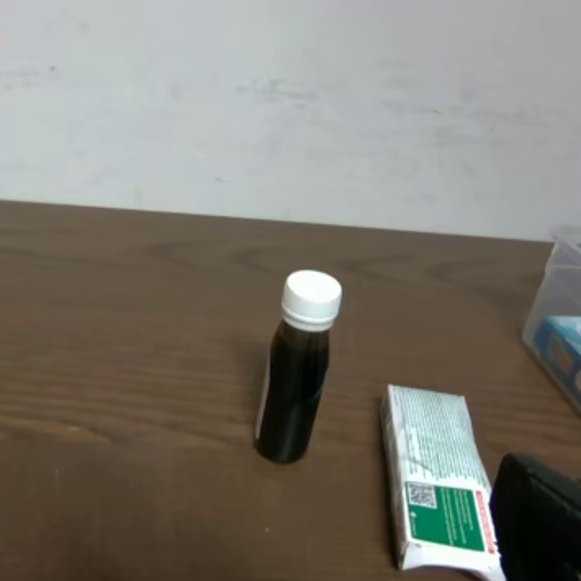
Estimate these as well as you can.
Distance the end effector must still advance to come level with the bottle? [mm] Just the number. 167
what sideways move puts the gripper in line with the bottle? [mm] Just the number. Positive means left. -37
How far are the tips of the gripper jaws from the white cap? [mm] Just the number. 185
